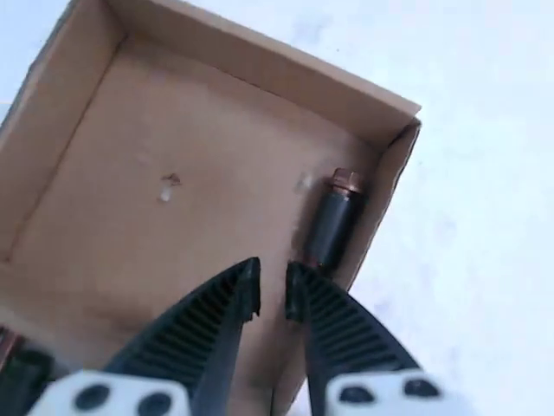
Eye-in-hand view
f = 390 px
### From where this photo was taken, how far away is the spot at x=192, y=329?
9.5 cm.

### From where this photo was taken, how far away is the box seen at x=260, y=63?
18.6 cm.

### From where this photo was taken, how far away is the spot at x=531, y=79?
21.0 cm.

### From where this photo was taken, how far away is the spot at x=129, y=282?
19.8 cm.

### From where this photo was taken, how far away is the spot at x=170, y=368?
8.3 cm.

